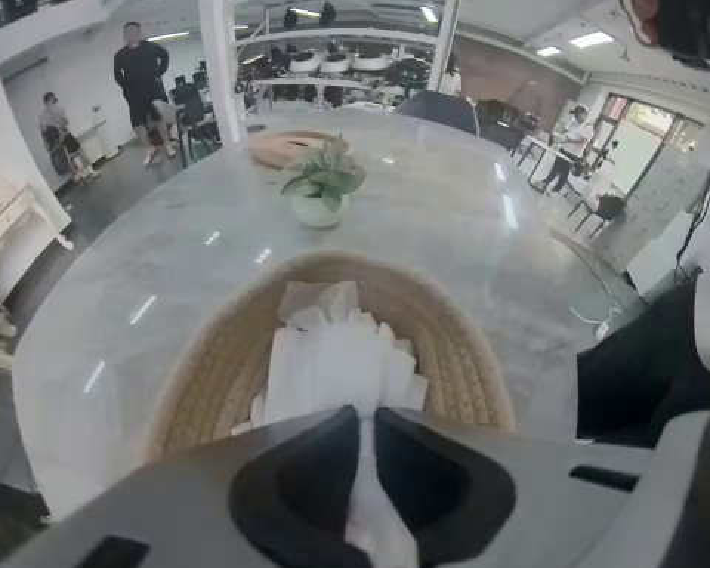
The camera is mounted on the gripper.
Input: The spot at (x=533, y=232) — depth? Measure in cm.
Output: Roughly 30.2 cm.
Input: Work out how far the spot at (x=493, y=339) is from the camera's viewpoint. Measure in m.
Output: Roughly 0.181 m.
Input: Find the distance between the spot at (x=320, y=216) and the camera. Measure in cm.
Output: Roughly 24.0 cm.
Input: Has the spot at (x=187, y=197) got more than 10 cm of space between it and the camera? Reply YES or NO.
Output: YES.
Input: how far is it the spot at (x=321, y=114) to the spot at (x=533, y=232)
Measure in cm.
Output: Roughly 73.2 cm.
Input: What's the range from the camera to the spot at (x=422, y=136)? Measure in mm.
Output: Roughly 562 mm.
